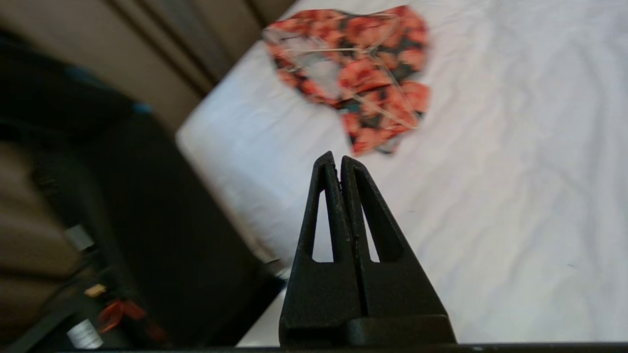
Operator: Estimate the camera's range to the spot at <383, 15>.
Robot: Approximately 75.5 cm.
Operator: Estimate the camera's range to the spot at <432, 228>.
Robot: Approximately 57.2 cm.
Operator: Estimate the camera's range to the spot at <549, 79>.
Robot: Approximately 61.2 cm.
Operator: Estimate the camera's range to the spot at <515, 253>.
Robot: Approximately 51.3 cm.
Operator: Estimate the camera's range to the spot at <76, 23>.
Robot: Approximately 100.0 cm.
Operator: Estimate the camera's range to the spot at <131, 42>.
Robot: Approximately 113.5 cm.
